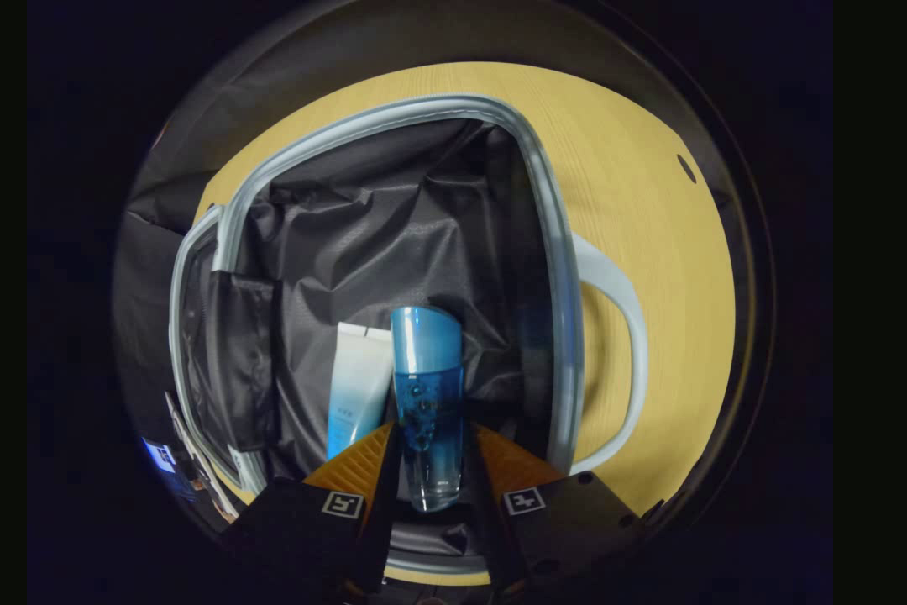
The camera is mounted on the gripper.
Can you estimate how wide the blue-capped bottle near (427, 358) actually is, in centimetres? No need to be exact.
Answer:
From the image, the width of the blue-capped bottle near (427, 358) is estimated at 3cm.
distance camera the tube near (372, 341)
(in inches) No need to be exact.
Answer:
The camera sees the tube near (372, 341) at a depth of 7in.
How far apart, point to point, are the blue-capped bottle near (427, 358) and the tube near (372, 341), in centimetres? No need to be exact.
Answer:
The real-world distance between the blue-capped bottle near (427, 358) and the tube near (372, 341) is approximately 7cm.
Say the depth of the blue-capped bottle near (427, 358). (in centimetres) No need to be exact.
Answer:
The camera sees the blue-capped bottle near (427, 358) at a depth of 14cm.
